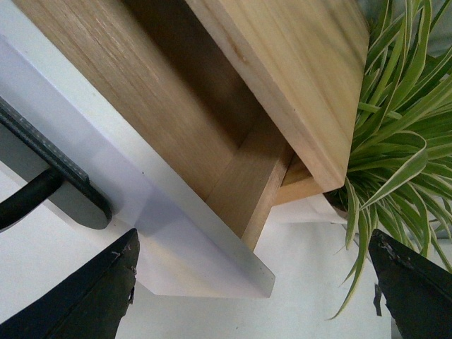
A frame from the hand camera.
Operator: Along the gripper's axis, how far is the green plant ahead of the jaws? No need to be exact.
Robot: 8 centimetres
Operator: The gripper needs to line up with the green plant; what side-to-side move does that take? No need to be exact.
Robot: 10 centimetres to the right
